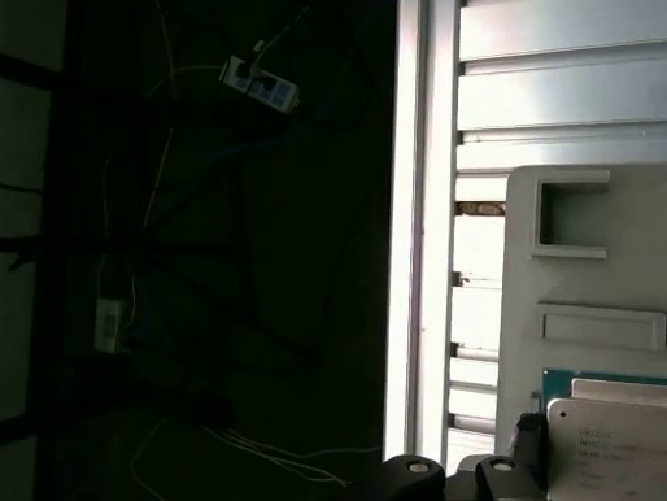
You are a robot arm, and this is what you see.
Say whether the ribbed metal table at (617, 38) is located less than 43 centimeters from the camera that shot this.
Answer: Yes.
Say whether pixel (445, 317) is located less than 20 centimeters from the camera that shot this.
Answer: No.
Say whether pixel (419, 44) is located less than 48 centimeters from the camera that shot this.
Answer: Yes.
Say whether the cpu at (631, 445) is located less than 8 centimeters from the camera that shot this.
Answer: No.
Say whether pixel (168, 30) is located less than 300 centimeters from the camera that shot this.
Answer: Yes.
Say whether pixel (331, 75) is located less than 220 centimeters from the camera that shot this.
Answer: Yes.
